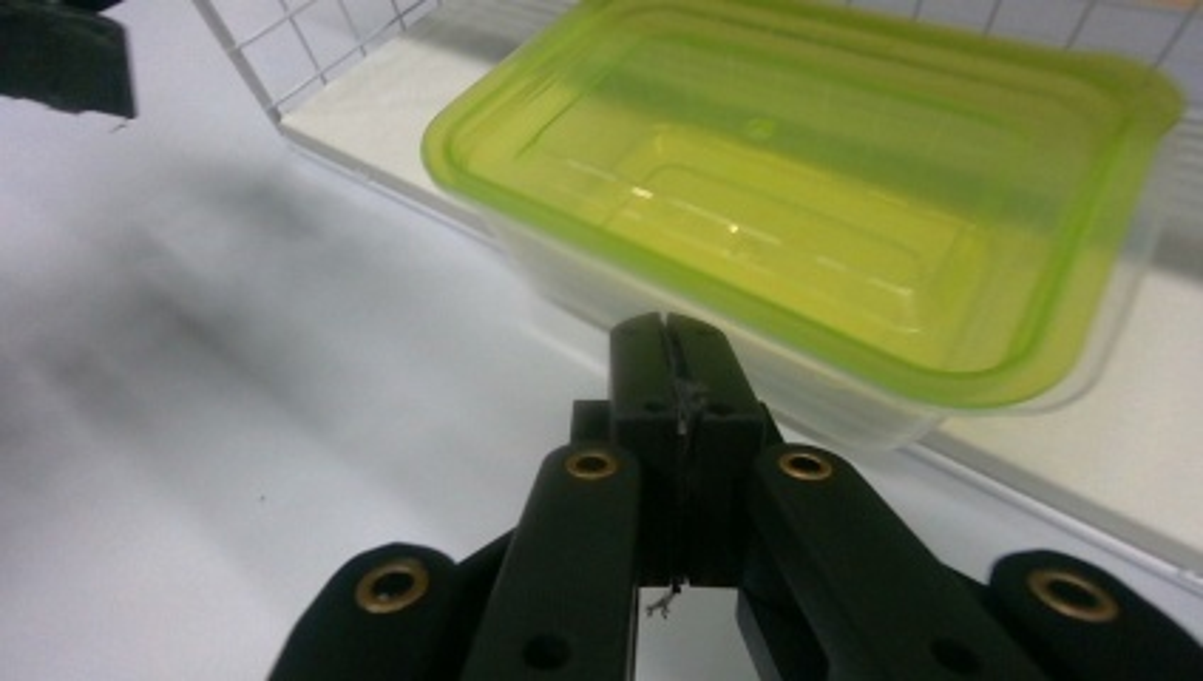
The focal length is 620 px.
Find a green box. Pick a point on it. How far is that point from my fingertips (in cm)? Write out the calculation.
Where the fingertips would meet: at (648, 387), depth ≈ 11.2 cm
Green box: at (795, 183), depth ≈ 20.0 cm
Forward = object depth - fingertip depth = 20.0 - 11.2 = 8.8 cm
Right of the fingertips ≈ 5.5 cm
Down from the fingertips ≈ -6.0 cm
Total distance = sqrt(forward^2 + right^2 + down^2) = sqrt(8.8^2 + 5.5^2 + (-6.0)^2) = 12.0 cm
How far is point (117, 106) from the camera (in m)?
0.16
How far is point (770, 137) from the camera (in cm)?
20.6
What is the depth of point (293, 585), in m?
0.16
